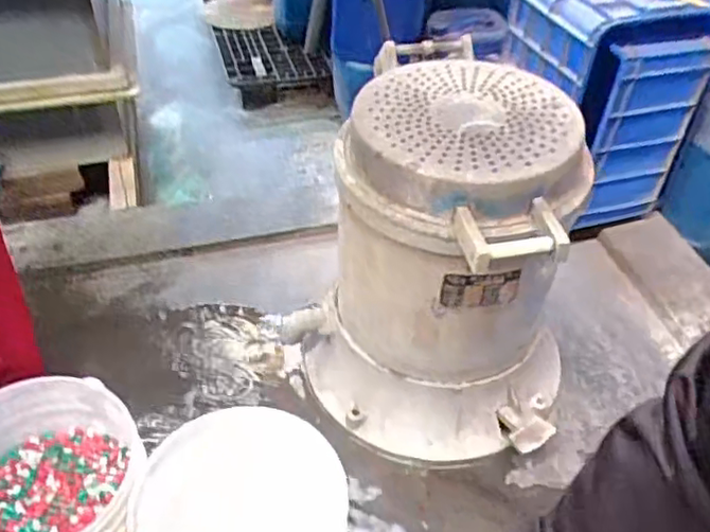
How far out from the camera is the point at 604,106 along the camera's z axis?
5.489 feet

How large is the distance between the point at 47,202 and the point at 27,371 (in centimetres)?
99.8

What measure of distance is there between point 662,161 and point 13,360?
169.5 centimetres

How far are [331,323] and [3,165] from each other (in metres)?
1.24

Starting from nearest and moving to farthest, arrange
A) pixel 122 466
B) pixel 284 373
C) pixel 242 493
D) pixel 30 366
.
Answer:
pixel 242 493, pixel 122 466, pixel 30 366, pixel 284 373

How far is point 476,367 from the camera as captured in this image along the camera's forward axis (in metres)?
1.39

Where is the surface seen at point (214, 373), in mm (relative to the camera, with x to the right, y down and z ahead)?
(-327, 250, 1576)

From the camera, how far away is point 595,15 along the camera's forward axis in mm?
1615

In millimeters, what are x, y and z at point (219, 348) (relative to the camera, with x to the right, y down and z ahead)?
(-318, 194, 1597)

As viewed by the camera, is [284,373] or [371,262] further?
[284,373]

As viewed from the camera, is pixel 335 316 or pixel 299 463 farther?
pixel 335 316

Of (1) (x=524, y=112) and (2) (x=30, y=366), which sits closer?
(1) (x=524, y=112)

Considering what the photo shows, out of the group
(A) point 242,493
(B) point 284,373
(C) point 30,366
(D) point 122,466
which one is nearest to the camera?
(A) point 242,493

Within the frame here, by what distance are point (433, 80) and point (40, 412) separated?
0.93m

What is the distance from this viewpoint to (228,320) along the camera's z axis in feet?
5.71

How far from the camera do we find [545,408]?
4.977 ft

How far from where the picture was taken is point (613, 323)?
1.79 m

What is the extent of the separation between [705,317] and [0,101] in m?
1.97

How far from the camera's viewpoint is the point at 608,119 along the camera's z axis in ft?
5.61

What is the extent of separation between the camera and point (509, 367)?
1.44 m

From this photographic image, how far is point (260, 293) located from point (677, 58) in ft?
3.98

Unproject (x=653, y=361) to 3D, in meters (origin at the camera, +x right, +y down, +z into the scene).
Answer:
(0.725, 0.233, 1.647)

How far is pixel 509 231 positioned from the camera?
43.34 inches
